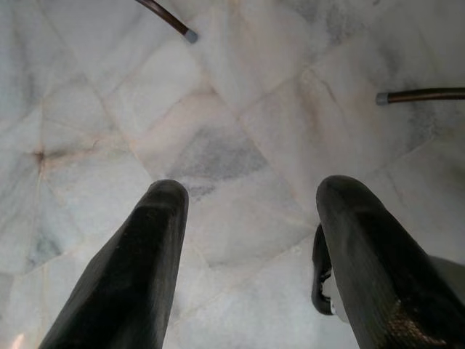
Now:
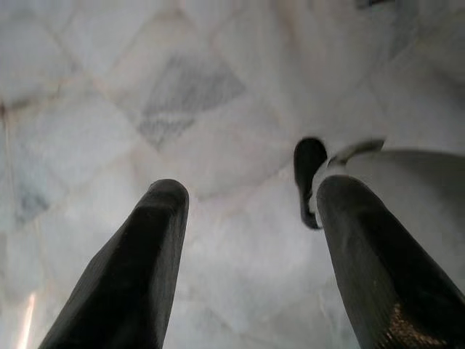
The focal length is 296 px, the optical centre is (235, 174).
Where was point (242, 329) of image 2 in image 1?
out of view
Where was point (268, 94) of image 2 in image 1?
[287, 171]
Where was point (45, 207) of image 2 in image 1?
[58, 253]
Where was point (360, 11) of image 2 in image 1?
[378, 107]
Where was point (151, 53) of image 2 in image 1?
[183, 122]
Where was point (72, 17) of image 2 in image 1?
[119, 84]
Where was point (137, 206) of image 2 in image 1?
on the gripper
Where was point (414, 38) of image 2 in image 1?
[430, 136]
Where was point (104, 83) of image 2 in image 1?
[136, 144]
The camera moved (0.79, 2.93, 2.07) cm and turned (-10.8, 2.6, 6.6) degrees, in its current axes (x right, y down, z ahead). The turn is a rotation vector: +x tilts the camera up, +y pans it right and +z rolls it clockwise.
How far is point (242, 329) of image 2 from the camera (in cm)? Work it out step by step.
Match in image 1: out of view, so can't triangulate
Depth by eye: about 67.5 cm
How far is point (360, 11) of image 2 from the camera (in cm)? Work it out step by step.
Match in image 1: (378, 107)
Lens distortion: small
Without the rotation = (378, 107) rotated by (10.8, -2.6, -6.6) degrees = (359, 31)
Parallax in y = 31 - 11 = 20 px
Pixels from centre = 31 - 174 = -143 px
Depth = (focal length * move down - pixels from centre * move ahead) / parallax = (296 * 2.93 - (-143) * 2.07) / 20 = (867.28 - (-296.01)) / 20 = 1163.29 / 20 = 58.2 cm
